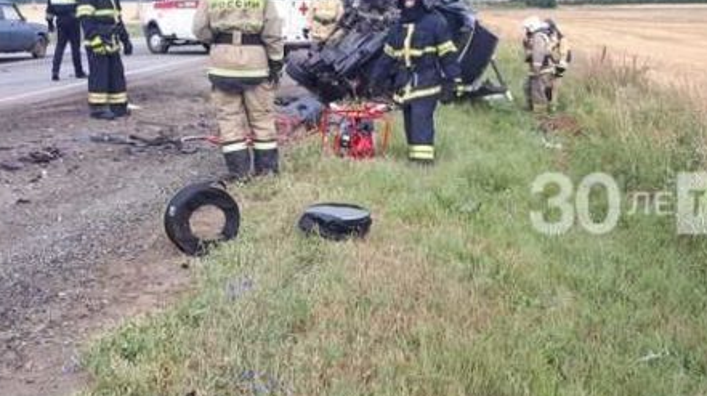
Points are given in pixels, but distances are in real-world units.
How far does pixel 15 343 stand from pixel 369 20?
24.7 ft

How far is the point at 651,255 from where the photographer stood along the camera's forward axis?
5.62 m

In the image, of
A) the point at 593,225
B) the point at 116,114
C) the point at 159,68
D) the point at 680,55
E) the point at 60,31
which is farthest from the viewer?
the point at 680,55

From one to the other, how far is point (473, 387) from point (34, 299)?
86.2 inches

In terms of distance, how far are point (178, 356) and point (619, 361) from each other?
1.82 meters

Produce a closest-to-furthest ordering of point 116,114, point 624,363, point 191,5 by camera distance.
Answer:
point 624,363 < point 116,114 < point 191,5

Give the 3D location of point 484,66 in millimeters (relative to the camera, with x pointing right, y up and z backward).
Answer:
(1573, 1584, -10903)

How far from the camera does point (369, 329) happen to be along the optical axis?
3743 millimetres

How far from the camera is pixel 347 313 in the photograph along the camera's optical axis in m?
3.89

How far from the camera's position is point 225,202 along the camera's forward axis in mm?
5062

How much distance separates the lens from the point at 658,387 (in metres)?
3.54

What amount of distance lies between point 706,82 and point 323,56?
8301 millimetres

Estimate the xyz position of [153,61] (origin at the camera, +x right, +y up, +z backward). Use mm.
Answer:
(-4447, 3028, -19485)

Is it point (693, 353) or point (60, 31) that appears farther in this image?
point (60, 31)

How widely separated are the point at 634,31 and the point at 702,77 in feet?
70.9

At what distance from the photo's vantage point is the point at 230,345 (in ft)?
11.2

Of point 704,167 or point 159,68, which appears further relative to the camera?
point 159,68

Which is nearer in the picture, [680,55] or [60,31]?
[60,31]

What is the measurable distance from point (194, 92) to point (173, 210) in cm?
778

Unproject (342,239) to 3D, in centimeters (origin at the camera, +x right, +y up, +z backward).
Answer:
(-7, -24, -505)

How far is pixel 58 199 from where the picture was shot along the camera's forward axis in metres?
6.16

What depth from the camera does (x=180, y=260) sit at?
4881mm

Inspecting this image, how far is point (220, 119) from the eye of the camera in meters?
6.60
